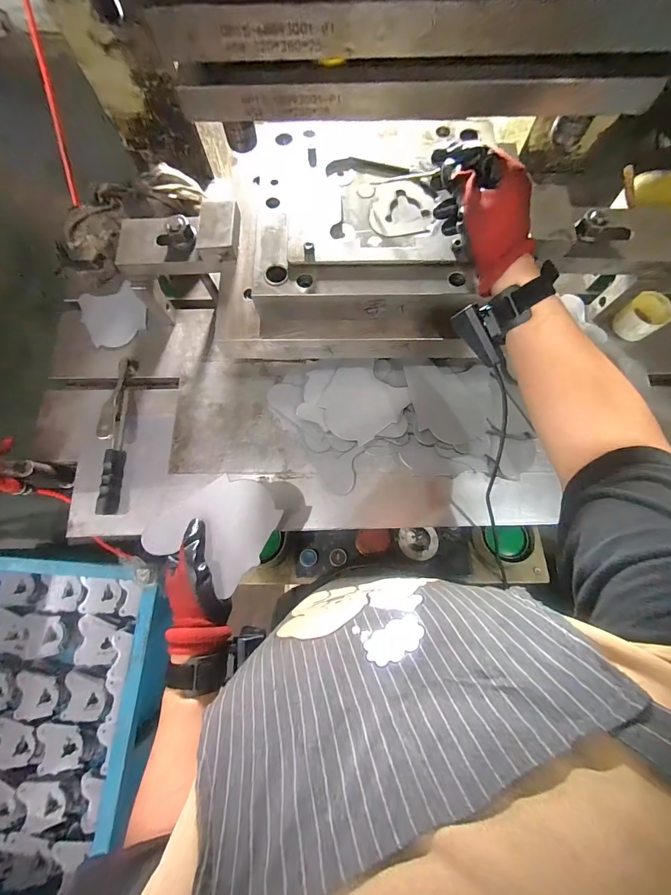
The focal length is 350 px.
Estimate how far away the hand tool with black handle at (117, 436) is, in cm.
55.9
